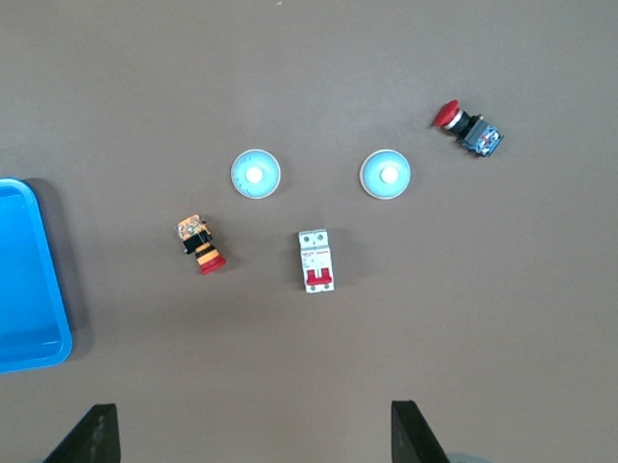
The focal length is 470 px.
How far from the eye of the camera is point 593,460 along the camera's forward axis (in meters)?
0.684

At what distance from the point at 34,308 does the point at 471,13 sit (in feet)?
2.312

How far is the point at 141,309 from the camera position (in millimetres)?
640

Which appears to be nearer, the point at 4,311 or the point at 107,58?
the point at 107,58

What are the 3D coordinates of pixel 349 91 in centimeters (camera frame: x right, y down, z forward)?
(5.1, -18.0, 60.2)

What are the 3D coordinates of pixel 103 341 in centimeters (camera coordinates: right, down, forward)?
(-29.6, 15.9, 64.7)

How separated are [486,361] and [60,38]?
2.368ft

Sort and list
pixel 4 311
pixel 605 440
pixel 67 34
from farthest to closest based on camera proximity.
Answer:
pixel 605 440 → pixel 4 311 → pixel 67 34

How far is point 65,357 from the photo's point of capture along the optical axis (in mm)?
620

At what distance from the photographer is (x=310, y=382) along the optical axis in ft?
2.167

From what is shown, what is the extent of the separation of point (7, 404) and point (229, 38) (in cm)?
61.9

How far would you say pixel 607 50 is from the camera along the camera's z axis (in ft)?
1.963

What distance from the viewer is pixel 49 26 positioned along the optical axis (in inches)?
22.94

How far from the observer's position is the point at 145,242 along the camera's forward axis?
2.054 feet

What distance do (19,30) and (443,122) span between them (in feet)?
1.823

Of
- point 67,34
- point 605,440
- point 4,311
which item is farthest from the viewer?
point 605,440

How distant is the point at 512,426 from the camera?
0.675 meters

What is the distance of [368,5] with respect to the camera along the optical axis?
0.586m

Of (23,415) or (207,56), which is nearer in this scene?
(207,56)

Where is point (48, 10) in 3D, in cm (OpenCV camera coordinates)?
(-33.4, -28.5, 58.0)

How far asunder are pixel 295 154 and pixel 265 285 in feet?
0.597

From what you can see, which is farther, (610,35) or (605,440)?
(605,440)

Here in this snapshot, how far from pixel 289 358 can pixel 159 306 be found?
197 millimetres
